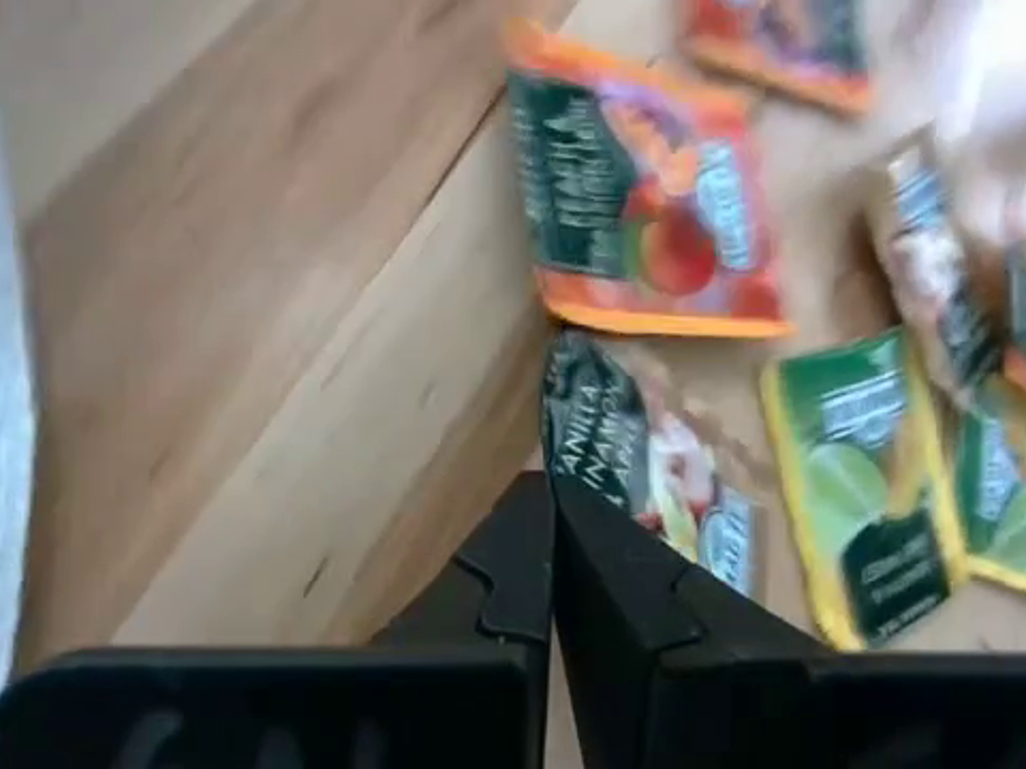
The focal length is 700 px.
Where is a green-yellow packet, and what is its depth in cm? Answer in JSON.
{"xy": [845, 396], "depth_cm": 17.7}
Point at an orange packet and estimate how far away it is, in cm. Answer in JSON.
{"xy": [646, 210], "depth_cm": 15.0}
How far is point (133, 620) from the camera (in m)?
0.096
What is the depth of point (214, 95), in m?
0.111
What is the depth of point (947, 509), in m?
0.197
